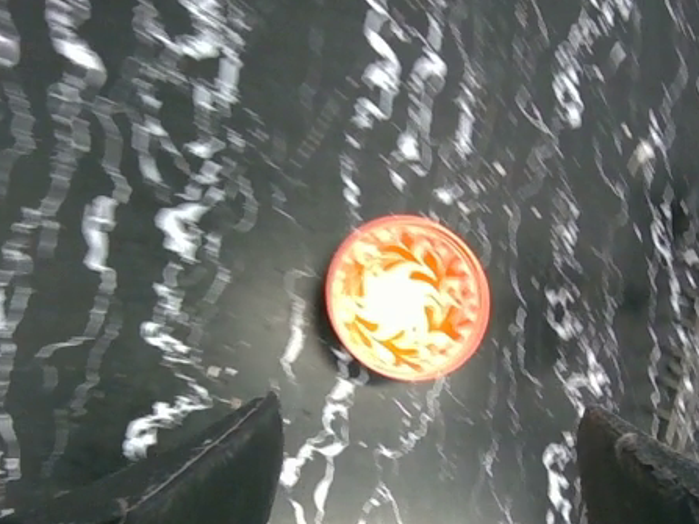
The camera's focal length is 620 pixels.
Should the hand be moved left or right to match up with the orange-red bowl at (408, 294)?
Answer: Left
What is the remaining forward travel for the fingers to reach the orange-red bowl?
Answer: 248 millimetres
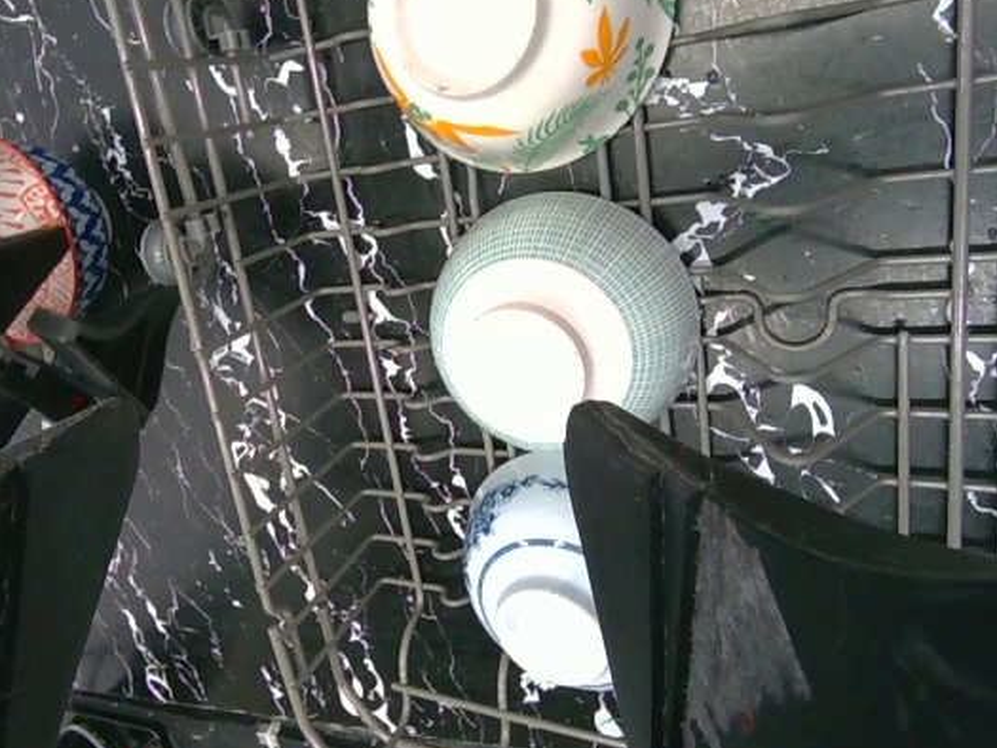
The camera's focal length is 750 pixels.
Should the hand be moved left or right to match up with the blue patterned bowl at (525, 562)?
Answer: Right
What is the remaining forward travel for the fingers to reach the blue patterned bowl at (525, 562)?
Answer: 39 millimetres
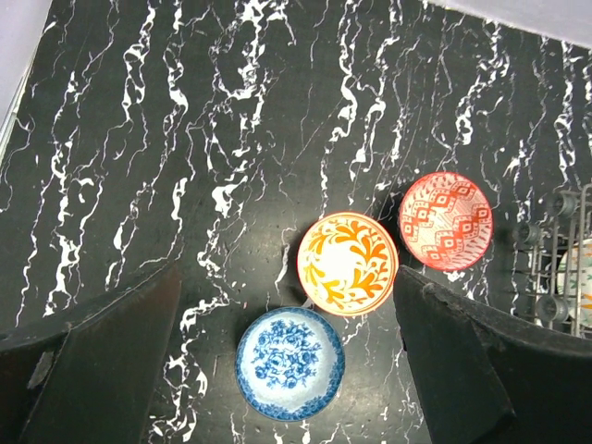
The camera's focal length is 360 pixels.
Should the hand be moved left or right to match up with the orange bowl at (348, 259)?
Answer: Right
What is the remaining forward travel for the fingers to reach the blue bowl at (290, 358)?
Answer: 72 millimetres
